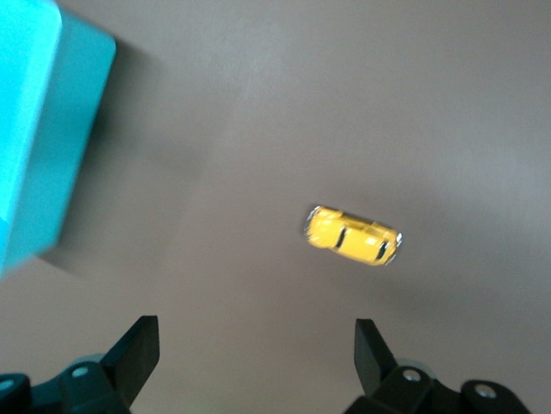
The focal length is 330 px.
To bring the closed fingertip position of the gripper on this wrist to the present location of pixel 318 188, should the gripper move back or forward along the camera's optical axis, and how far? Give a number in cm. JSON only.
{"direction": "forward", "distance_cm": 24.7}

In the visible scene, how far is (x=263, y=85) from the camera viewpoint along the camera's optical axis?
1.274ft

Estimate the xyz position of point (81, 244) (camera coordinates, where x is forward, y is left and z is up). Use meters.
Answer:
(0.473, 0.281, -0.048)

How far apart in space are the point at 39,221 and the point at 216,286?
23.8cm

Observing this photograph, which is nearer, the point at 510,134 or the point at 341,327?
the point at 510,134

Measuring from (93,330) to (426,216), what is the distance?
50.9cm

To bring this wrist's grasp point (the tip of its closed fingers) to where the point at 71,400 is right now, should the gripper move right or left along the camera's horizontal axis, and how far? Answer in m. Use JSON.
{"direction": "left", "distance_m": 0.047}

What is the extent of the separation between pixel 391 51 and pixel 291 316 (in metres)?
0.350

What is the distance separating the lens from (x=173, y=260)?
0.461 meters

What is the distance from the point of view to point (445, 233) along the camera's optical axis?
0.405 metres

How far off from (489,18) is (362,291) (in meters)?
0.338

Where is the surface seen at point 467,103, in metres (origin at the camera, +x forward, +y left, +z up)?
(0.366, -0.209, 0.119)

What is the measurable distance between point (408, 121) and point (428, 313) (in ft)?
0.812

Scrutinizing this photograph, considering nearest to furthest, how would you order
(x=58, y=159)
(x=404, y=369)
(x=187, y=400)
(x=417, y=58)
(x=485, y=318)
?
(x=404, y=369)
(x=417, y=58)
(x=58, y=159)
(x=485, y=318)
(x=187, y=400)

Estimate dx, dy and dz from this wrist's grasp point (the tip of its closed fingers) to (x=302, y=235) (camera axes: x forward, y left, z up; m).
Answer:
(0.265, -0.042, 0.030)

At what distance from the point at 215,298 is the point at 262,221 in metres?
0.134

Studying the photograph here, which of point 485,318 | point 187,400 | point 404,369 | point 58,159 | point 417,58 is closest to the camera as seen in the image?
point 404,369

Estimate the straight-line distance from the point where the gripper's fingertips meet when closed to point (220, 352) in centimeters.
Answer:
36.4

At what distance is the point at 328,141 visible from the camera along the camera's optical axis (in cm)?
39.6

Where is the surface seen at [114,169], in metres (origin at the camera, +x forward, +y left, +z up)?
(0.438, 0.216, 0.054)

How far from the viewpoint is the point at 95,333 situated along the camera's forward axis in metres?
0.511

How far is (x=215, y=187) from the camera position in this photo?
1.400 ft

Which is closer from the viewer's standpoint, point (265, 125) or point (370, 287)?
point (265, 125)

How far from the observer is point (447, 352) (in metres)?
0.445

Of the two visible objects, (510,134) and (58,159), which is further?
(58,159)

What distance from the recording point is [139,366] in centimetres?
13.2

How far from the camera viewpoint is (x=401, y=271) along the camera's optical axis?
1.394 ft
